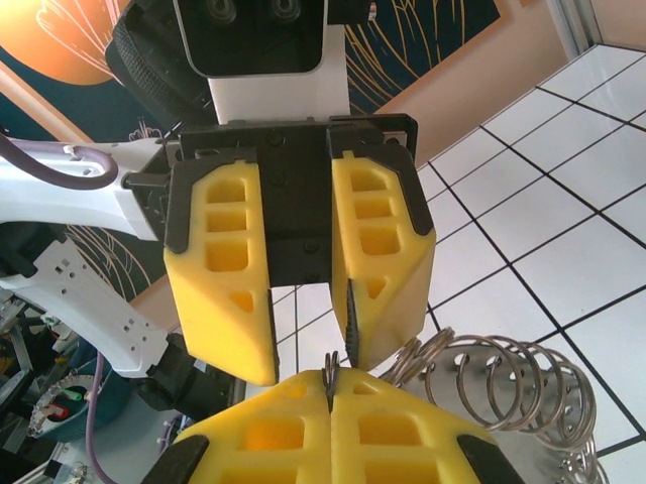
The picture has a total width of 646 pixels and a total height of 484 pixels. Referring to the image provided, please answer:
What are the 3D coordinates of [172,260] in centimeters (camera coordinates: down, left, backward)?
(0.4, 3.7, -9.9)

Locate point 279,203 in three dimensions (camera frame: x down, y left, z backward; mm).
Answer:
(-16, 17, -153)

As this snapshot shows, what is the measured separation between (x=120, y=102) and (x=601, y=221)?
699 millimetres

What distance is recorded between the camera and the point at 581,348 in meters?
0.330

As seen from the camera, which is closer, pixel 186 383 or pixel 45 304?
pixel 45 304

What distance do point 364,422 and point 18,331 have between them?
3447 millimetres

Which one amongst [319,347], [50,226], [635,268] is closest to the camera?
[635,268]

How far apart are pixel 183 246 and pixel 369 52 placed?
63.7 cm

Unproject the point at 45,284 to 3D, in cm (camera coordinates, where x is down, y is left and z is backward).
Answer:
(3.9, 27.9, -39.8)

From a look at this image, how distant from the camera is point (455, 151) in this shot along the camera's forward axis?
0.655 m

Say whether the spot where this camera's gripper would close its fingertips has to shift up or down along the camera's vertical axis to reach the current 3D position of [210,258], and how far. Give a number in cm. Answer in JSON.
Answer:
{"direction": "up", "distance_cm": 3.1}

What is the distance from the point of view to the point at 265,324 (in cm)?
9.1

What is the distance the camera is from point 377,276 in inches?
3.88

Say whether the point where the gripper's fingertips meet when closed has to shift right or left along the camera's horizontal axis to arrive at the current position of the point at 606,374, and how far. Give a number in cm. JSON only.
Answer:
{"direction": "right", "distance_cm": 21.8}

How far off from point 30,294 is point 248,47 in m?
0.401

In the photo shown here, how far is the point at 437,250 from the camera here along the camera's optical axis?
52.4 centimetres

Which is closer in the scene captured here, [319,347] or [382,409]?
[382,409]

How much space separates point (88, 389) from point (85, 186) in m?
0.811

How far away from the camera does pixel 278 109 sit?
0.499 ft

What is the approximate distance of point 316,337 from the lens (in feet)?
1.850

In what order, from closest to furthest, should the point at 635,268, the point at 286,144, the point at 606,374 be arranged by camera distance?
the point at 286,144 < the point at 606,374 < the point at 635,268

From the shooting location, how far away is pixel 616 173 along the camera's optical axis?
1.388ft

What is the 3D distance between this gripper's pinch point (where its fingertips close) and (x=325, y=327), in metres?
0.481

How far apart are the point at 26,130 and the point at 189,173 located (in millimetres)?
733

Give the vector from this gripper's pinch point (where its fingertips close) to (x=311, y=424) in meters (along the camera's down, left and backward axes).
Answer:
(-0.005, 0.004, 0.027)

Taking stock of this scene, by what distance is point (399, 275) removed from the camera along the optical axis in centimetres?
9.9

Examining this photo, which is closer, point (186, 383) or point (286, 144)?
point (286, 144)
